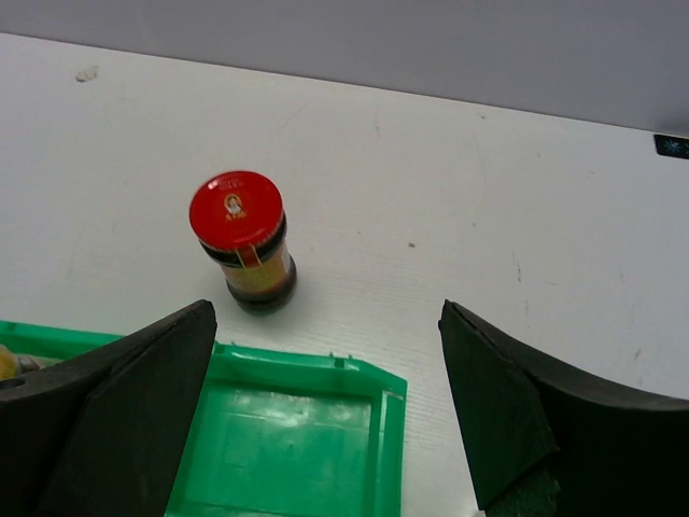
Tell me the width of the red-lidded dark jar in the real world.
5.9 centimeters
